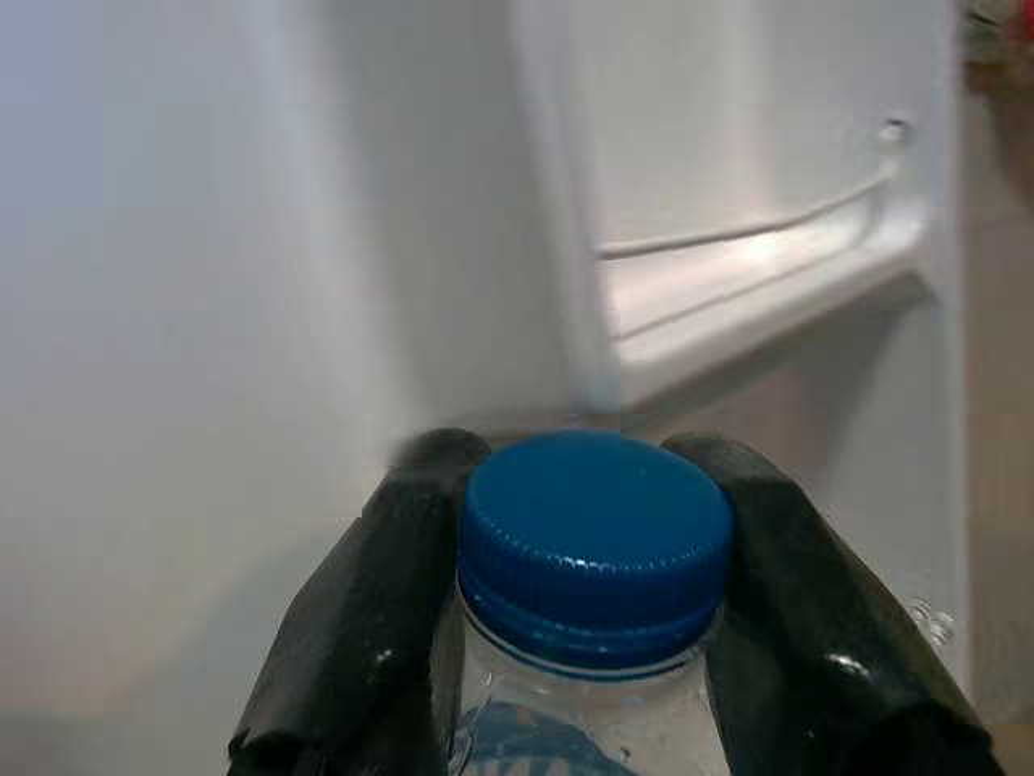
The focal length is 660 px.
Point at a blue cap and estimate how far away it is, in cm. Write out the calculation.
Position in the image: (598, 534)
Edge pixels: (461, 533), (725, 567)
Apparent span = sqrt((725 - 461)^2 + (567 - 533)^2) = 266 px
Real span: about 2.7 cm
Distance from the camera = focal length * real span / apparent span = 660 * 2.7 / 266 = 6.7 cm
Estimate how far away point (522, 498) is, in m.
0.070
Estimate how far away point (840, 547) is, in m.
0.067
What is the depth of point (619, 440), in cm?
8.3
